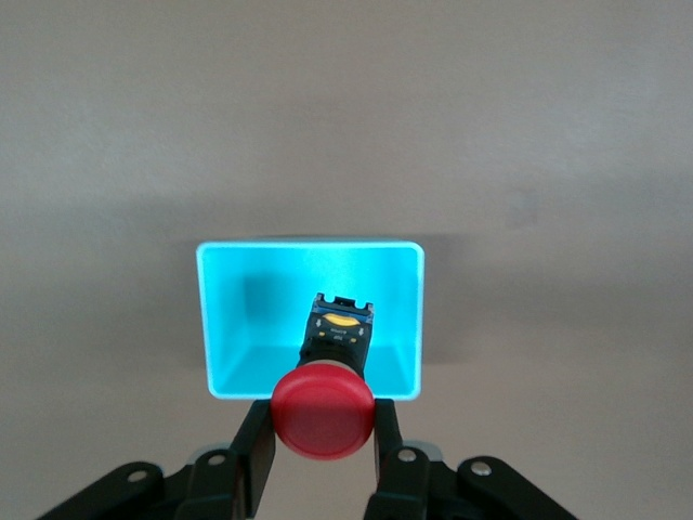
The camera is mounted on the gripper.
Question: If the items were numbered upward starting from the bottom of the picture, which of the red cap at pixel (323, 405) or the yellow button at pixel (338, 320) gets the larger number?
[1] the yellow button [2] the red cap
Answer: [1]

Question: If a horizontal line sweeps down the photo from its top edge, which would it touch first, the red cap at pixel (323, 405) or the yellow button at pixel (338, 320)?
[1] the red cap [2] the yellow button
Answer: [2]

